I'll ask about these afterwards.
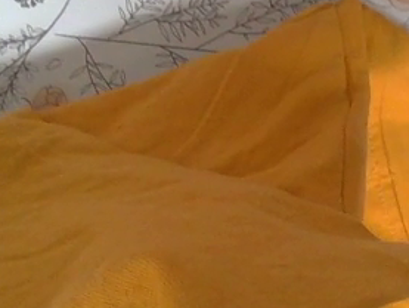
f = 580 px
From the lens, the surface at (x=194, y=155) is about 24 cm away.
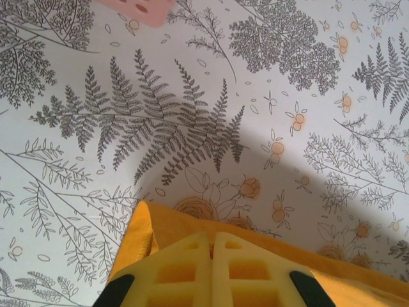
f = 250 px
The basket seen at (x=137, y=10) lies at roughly 19 cm from the camera.
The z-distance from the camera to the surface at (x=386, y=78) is 27 cm.
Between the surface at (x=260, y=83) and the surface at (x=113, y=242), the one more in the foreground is the surface at (x=113, y=242).
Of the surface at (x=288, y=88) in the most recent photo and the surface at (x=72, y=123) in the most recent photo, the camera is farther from the surface at (x=288, y=88) in the most recent photo.
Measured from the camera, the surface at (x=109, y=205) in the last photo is 18 cm away.
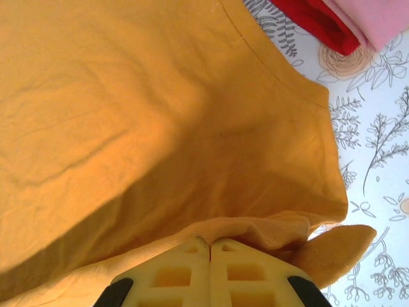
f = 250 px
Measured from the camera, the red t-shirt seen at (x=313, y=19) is 19 cm away.
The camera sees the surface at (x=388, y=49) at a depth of 19 cm.
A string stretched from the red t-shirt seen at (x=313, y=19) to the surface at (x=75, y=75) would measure 24 cm.
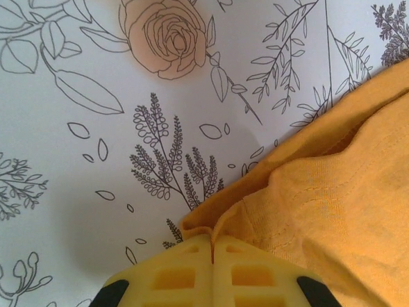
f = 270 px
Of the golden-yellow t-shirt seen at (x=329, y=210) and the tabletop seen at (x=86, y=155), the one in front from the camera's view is the tabletop.
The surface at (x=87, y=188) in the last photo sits 8 cm from the camera.
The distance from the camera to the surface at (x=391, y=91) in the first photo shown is 24 cm.
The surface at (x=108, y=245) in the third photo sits 26 cm from the camera.
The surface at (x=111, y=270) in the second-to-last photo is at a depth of 23 cm.
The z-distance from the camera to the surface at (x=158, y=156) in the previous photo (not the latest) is 25 cm.
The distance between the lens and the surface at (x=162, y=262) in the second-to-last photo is 7 cm.
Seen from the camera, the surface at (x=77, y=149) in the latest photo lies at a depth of 8 cm.
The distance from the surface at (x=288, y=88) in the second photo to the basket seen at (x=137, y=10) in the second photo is 14 cm.
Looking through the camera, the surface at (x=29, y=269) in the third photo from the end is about 17 cm away.
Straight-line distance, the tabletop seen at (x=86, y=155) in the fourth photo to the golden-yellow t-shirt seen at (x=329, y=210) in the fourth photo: 10 cm.
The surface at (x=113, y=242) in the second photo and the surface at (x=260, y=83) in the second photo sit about 18 cm from each other.
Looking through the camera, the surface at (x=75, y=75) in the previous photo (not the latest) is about 27 cm away.
